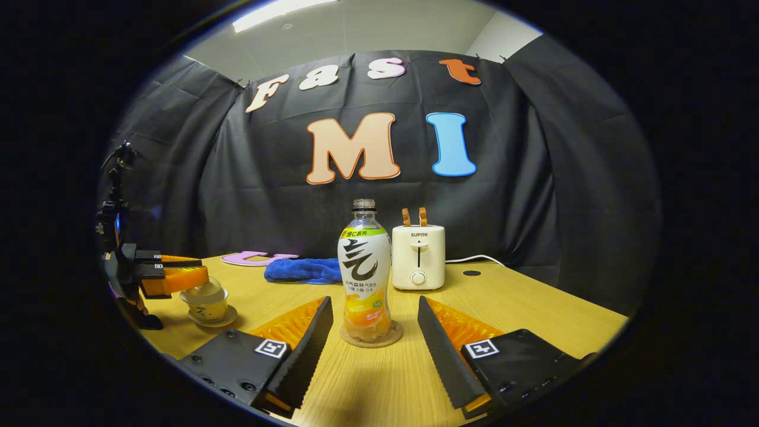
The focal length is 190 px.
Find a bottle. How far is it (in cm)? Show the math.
Pixel: (364, 272)
Endpoints: (340, 270), (389, 270)
Apparent size = 389 - 340 = 49 px
Physical size ≈ 5.6 cm
Distance from the camera = focal length * physical size / apparent size = 190 * 5.6 / 49 = 21.7 cm
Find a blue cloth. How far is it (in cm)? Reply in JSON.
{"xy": [302, 270], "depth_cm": 46.7}
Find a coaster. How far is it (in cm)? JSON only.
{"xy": [370, 343], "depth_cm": 21.5}
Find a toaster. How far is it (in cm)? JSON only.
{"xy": [418, 257], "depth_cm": 42.0}
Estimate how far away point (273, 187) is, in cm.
79.7
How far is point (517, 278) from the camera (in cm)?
42.2
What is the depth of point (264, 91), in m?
0.862
